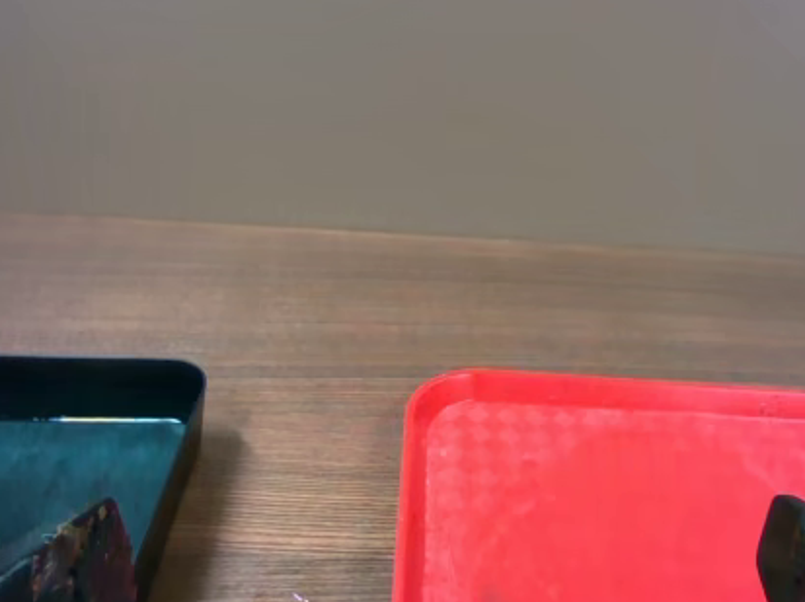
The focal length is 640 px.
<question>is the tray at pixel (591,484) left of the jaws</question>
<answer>no</answer>
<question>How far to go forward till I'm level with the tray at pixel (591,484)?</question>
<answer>About 8 inches, forward only.</answer>
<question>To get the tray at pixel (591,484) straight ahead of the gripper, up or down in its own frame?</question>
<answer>It's down in the gripper's frame.</answer>
